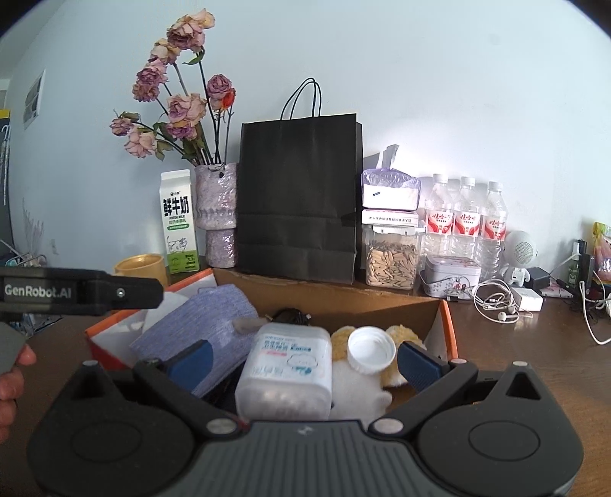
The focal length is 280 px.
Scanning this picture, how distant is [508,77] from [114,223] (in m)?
1.30

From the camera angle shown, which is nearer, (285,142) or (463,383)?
(463,383)

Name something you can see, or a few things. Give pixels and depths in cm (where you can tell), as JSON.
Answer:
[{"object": "tin", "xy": [451, 279], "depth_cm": 46.8}, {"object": "white round lid", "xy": [372, 350], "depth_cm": 22.4}, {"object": "yellow-white plush", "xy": [401, 335]}, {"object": "box", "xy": [328, 294], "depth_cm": 35.4}]

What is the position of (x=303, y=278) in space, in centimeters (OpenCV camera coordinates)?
(-0.5, 0.5, 58.0)

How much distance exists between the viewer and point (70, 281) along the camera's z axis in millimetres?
101

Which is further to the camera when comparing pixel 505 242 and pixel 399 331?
pixel 505 242

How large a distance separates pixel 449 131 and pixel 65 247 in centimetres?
166.9

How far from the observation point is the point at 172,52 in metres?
0.42

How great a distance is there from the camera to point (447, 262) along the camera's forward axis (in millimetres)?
487

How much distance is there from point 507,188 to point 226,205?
0.63m

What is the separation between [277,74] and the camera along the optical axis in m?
0.56

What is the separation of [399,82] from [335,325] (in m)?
0.53

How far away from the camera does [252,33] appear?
535 millimetres

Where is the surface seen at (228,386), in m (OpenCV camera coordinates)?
(-0.064, 0.091, 0.217)

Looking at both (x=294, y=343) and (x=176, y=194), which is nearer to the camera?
(x=294, y=343)

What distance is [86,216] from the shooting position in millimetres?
940

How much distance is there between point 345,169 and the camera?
49.0 cm

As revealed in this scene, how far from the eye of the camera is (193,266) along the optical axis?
2.038ft
